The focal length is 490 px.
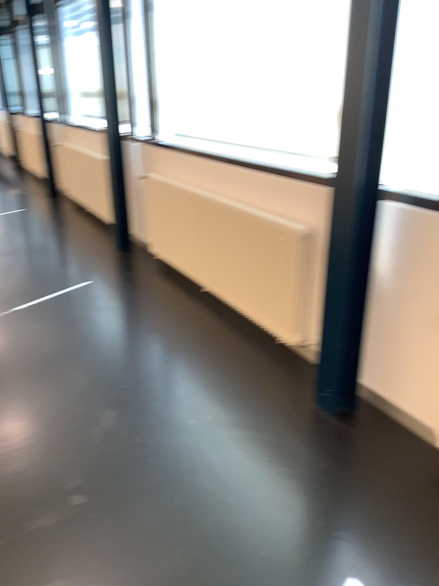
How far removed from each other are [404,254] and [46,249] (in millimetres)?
3799

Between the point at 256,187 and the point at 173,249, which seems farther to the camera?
the point at 173,249

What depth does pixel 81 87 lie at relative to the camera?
189 inches

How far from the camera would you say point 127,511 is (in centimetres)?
197

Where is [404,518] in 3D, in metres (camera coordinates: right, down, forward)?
(0.73, 0.89, 1.95)

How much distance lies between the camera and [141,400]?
106 inches

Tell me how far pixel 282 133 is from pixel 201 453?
1503 mm

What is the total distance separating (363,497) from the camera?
6.70ft

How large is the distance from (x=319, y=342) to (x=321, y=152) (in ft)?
2.99

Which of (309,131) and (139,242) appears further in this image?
(139,242)

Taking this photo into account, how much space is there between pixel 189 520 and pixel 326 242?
131 centimetres

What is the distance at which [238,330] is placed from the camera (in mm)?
3374

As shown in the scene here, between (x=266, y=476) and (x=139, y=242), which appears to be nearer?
(x=266, y=476)

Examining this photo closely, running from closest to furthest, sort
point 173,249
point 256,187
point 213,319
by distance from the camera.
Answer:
point 256,187 < point 213,319 < point 173,249

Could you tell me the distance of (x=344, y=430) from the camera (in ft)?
8.02

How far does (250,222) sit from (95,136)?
2594 millimetres

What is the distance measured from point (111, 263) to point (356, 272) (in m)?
2.84

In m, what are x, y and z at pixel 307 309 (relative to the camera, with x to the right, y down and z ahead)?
(0.42, 0.08, 2.36)

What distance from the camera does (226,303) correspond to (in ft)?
11.0

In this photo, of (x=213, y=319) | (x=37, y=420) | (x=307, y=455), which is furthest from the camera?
(x=213, y=319)

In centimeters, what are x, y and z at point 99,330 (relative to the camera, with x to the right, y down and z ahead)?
(-84, 27, 345)

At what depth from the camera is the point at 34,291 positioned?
405 cm

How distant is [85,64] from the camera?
4603mm
